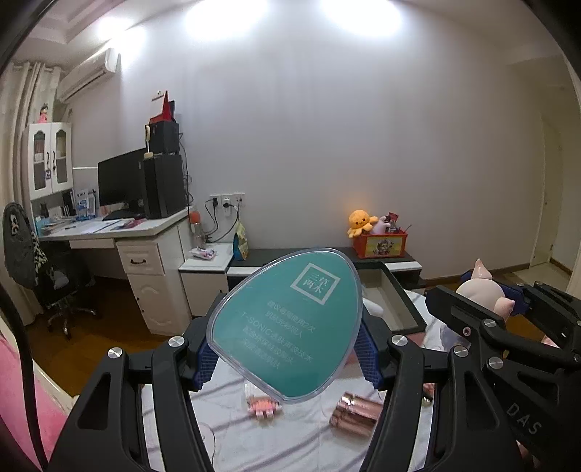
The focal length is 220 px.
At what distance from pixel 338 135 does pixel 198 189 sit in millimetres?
985

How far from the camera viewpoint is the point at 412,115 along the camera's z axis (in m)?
1.202

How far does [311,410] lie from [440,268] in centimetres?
187.6

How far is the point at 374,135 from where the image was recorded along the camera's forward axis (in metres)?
1.270

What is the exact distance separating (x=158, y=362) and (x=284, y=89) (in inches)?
59.22

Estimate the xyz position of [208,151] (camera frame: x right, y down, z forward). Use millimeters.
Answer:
(-503, -572, 1325)

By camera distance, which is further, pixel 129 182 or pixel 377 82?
pixel 129 182

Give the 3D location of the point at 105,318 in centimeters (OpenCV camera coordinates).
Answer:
(-142.1, 62.6, 124.9)

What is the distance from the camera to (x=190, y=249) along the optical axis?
1356mm

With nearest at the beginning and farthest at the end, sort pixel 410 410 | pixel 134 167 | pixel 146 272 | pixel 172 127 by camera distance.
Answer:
pixel 410 410 < pixel 146 272 < pixel 172 127 < pixel 134 167

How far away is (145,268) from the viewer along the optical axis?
39.92 inches

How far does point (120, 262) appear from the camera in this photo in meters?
1.670

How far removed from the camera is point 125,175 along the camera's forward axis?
122.3 centimetres

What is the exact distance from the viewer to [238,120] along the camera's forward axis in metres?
1.260

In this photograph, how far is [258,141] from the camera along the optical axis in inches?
51.29

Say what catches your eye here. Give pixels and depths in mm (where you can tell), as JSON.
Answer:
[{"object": "pink pig figurine", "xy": [479, 287]}, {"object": "teal egg-shaped case", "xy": [286, 322], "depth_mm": 77}]

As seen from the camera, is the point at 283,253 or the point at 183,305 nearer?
the point at 183,305

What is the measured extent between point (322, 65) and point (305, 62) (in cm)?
11.6
